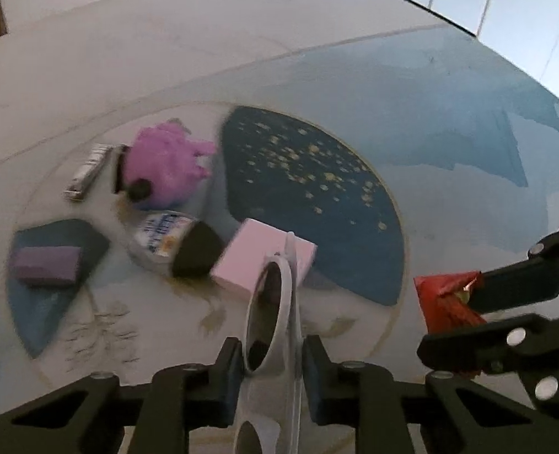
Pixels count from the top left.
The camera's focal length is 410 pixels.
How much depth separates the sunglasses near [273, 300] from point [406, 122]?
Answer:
172 millimeters
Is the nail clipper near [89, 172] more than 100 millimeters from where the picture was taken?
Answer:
yes
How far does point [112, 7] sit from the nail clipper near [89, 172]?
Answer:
336 millimeters
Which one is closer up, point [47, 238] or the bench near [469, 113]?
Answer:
point [47, 238]
